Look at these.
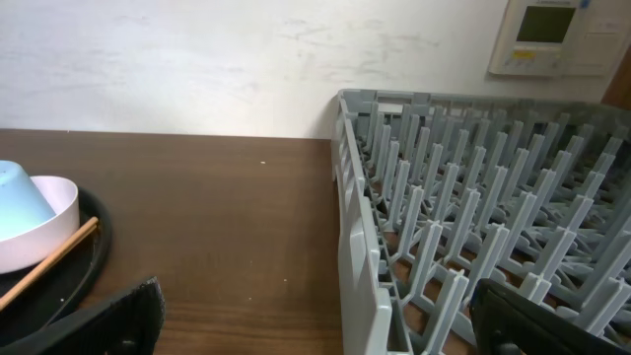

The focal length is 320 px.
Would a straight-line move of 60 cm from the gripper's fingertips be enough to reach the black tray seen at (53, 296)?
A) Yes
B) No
A
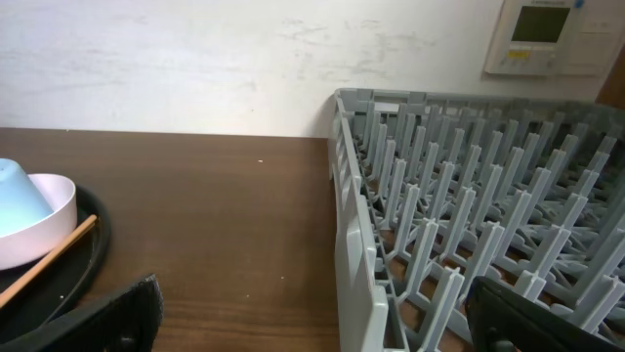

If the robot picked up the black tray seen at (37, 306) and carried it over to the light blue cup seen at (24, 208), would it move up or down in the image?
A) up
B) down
A
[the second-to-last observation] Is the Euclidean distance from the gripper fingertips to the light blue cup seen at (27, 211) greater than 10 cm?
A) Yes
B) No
A
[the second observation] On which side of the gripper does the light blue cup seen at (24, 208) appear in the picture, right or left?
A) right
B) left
B
